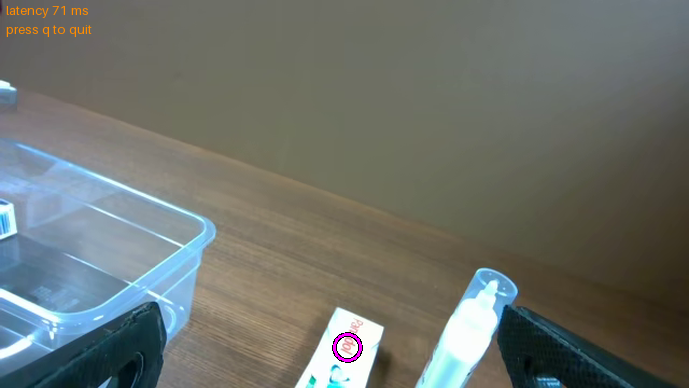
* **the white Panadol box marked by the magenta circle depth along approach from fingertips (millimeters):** 148
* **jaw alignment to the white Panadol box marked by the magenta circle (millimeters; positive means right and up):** (+4, -176)
